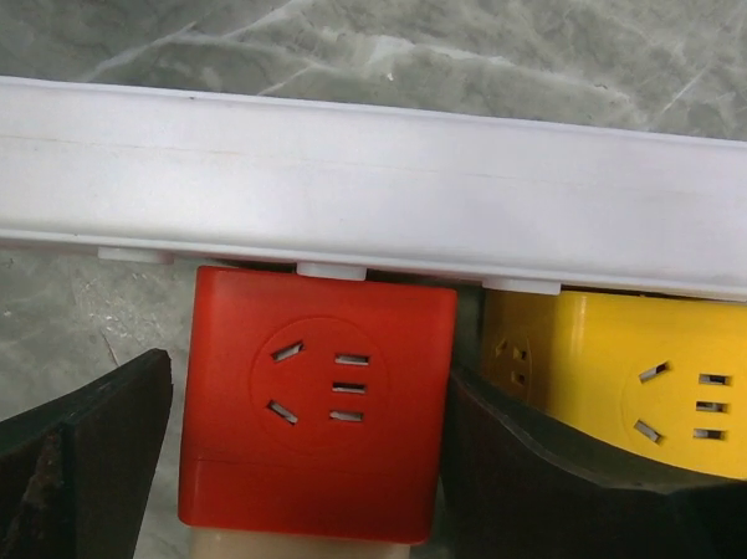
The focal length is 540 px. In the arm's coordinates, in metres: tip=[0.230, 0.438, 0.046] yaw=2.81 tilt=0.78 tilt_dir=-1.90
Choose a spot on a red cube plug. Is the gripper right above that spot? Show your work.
Red cube plug: pixel (321, 353)
Where the gripper would land: (297, 363)
Offset right in the image ~ 0.008 m
Offset up in the image ~ 0.009 m
Image right, in the arm's axes = (cos(yaw), sin(yaw)) = (cos(2.81), sin(2.81)) = (-0.946, 0.326)
Image up, in the arm's axes = (-sin(yaw), cos(yaw)) = (-0.326, -0.946)
Move = offset right * image right + offset up * image up = 0.008 * (-0.946, 0.326) + 0.009 * (-0.326, -0.946) = (-0.011, -0.006) m
Goal = tip + move = (0.230, 0.438) + (-0.011, -0.006) = (0.219, 0.432) m
Distance to move = sqrt((-0.011)**2 + (-0.006)**2) = 0.013 m
Lined up (within 0.02 m)? 0.013 < 0.02, so yes
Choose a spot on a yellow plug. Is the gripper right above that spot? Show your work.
Yellow plug: pixel (669, 373)
Where the gripper would land: (297, 363)
Offset right in the image ~ 0.087 m
Offset up in the image ~ 0.003 m
Image right, in the arm's axes = (cos(yaw), sin(yaw)) = (cos(2.81), sin(2.81)) = (-0.946, 0.326)
Image up, in the arm's axes = (-sin(yaw), cos(yaw)) = (-0.326, -0.946)
Move = offset right * image right + offset up * image up = 0.087 * (-0.946, 0.326) + 0.003 * (-0.326, -0.946) = (-0.083, 0.026) m
Goal = tip + move = (0.230, 0.438) + (-0.083, 0.026) = (0.147, 0.464) m
Distance to move = sqrt((-0.083)**2 + 0.026**2) = 0.087 m
Lined up (within 0.02 m)? 0.087 >= 0.02, so no
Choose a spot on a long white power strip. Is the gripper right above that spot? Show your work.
Long white power strip: pixel (131, 173)
Where the gripper would land: (297, 363)
Offset right in the image ~ -0.027 m
Offset up in the image ~ 0.046 m
Image right, in the arm's axes = (cos(yaw), sin(yaw)) = (cos(2.81), sin(2.81)) = (-0.946, 0.326)
Image up, in the arm's axes = (-sin(yaw), cos(yaw)) = (-0.326, -0.946)
Move = offset right * image right + offset up * image up = -0.027 * (-0.946, 0.326) + 0.046 * (-0.326, -0.946) = (0.011, -0.052) m
Goal = tip + move = (0.230, 0.438) + (0.011, -0.052) = (0.241, 0.386) m
Distance to move = sqrt(0.011**2 + (-0.052)**2) = 0.053 m
Lined up (within 0.02 m)? 0.053 >= 0.02, so no
